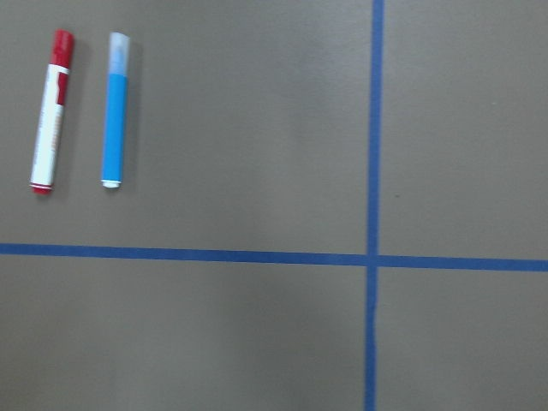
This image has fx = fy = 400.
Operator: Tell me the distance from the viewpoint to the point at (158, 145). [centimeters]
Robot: About 36.1 cm.
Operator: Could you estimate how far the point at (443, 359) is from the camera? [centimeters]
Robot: About 33.6 cm.
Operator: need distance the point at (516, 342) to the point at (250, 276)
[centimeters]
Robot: About 23.2 cm.
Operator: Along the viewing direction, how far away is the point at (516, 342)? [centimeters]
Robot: About 33.0 cm.
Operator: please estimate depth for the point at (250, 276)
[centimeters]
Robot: About 35.4 cm.
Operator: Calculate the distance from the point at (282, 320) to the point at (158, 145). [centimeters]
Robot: About 19.4 cm.
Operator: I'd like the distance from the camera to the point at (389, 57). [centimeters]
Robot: About 34.1 cm.
